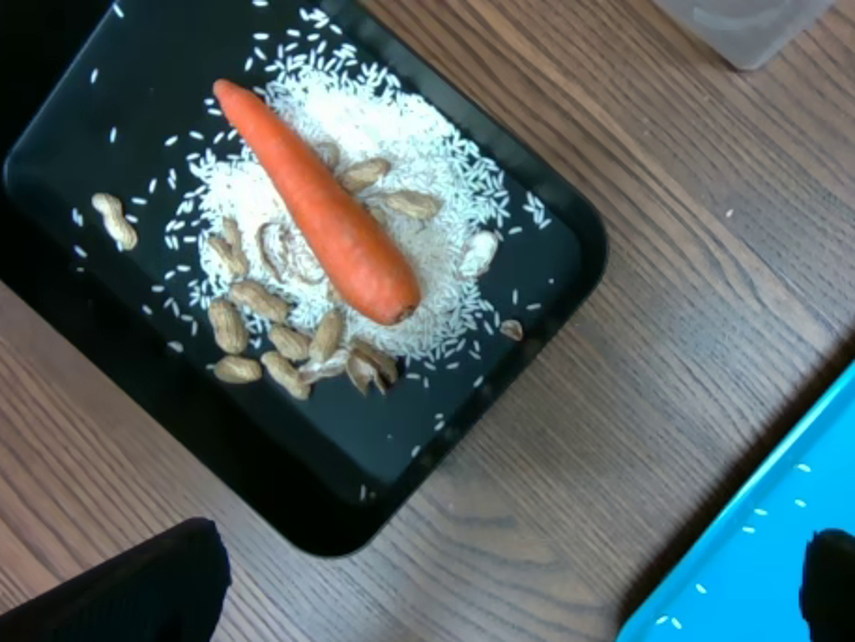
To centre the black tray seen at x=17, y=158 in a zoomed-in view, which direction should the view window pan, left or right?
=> left
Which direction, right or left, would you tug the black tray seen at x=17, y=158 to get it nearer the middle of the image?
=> right
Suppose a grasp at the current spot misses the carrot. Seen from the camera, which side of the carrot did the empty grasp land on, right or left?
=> right
